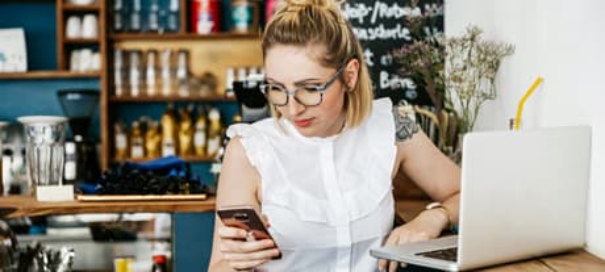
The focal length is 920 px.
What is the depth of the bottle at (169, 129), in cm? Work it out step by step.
Edges: (169, 103), (170, 155)
Real size: about 34.3 cm
Size in the image = sqrt((170 - 169)^2 + (155 - 103)^2) = 52 px
Distance = focal length * real size / size in the image = 920 * 34.3 / 52 = 606.8 cm
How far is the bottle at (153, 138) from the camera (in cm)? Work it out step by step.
Edges: (153, 120), (152, 158)
Real size: about 25.1 cm
Size in the image = sqrt((153 - 152)^2 + (158 - 120)^2) = 38 px
Distance = focal length * real size / size in the image = 920 * 25.1 / 38 = 607.7 cm
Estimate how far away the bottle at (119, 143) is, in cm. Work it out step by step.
Edges: (120, 119), (121, 161)
Real size: about 27.3 cm
Size in the image = sqrt((121 - 120)^2 + (161 - 119)^2) = 42 px
Distance = focal length * real size / size in the image = 920 * 27.3 / 42 = 598.0 cm
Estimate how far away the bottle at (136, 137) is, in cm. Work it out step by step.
Edges: (137, 120), (137, 159)
Real size: about 25.7 cm
Size in the image = 159 - 120 = 39 px
Distance = focal length * real size / size in the image = 920 * 25.7 / 39 = 606.3 cm
